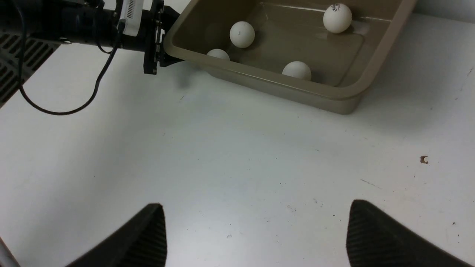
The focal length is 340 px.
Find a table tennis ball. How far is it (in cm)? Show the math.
Position in the image: (337, 16)
Edge pixels: (323, 18), (351, 18)
Apparent size = 351 − 323 = 28 px
Real size ≈ 4.1 cm
Depth = focal length × real size ÷ apparent size = 340 × 4.1 ÷ 28 = 49.8 cm
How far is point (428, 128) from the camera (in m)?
0.40
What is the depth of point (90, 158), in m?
0.56
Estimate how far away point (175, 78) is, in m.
0.59
